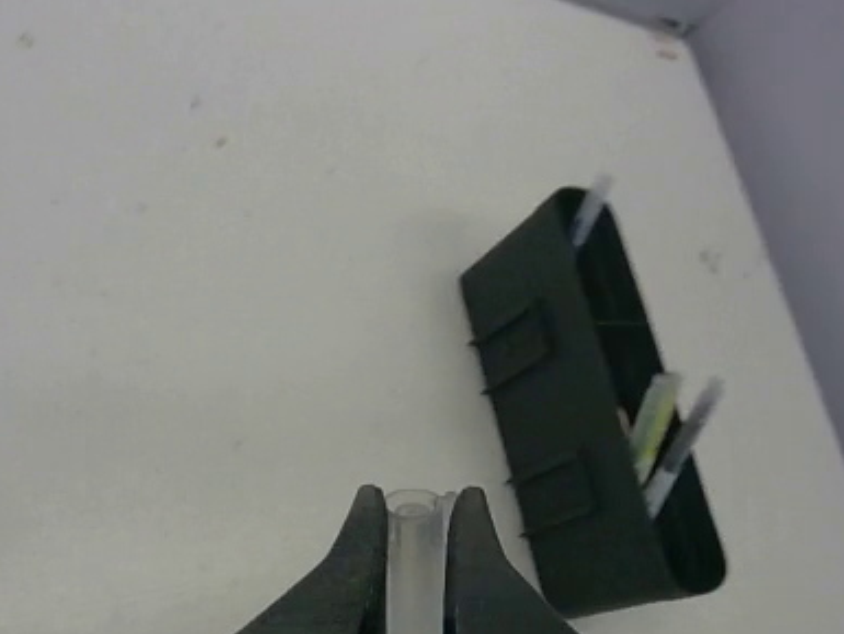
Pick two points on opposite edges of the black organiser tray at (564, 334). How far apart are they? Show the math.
Real size ≈ 22.6 cm
Edge pixels: (525, 221), (642, 601)
Size in the image = √((642 − 525)² + (601 − 221)²) = 398 px
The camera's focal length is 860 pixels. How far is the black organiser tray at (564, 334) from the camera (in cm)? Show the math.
Depth = focal length × real size ÷ size in the image = 860 × 22.6 ÷ 398 = 48.8 cm
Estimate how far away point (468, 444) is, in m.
0.52
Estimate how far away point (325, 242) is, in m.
0.51
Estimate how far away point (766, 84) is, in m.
0.86
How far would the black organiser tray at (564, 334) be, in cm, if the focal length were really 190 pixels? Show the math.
Depth = focal length × real size ÷ size in the image = 190 × 22.6 ÷ 398 = 10.8 cm
